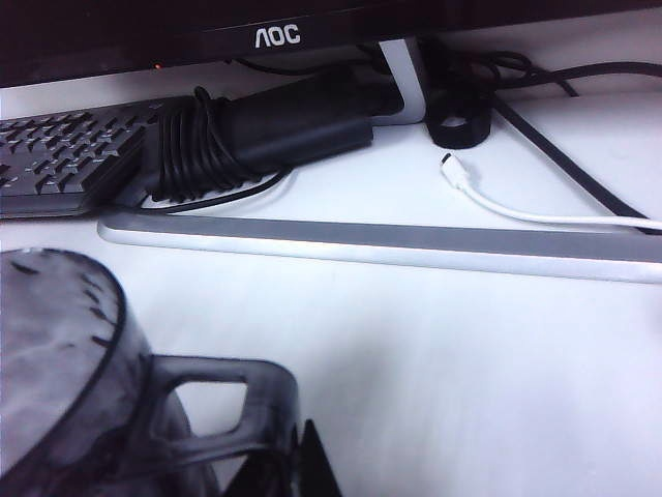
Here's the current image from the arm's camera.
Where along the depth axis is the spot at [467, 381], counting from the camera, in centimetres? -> The depth is 16.8 centimetres.
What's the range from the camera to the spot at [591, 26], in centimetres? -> Maybe 26.2 centimetres.
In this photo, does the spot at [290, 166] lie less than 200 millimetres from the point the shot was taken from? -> No
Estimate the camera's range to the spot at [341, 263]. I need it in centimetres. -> Somewhere near 23.2 centimetres.
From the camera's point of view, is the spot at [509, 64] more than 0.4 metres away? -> No
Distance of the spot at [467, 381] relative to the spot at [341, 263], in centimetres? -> 8.7 centimetres
